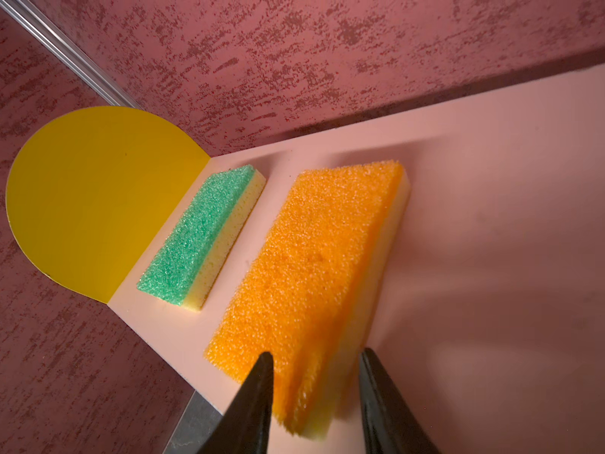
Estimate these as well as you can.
To be aimed dead at the orange sponge at column 307, row 255, I should move in my camera view up.
The gripper's remaining advance to be level with the orange sponge at column 307, row 255 is 4 cm.
